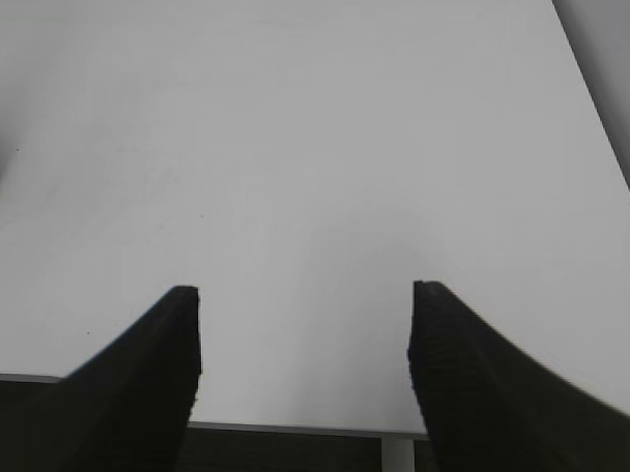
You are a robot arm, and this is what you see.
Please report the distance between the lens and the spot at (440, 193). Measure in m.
0.437 m.

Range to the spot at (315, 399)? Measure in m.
0.346 m.

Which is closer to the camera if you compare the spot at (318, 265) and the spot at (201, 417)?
The spot at (201, 417).

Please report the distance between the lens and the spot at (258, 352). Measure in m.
0.363 m.

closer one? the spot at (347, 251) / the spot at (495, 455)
The spot at (495, 455).

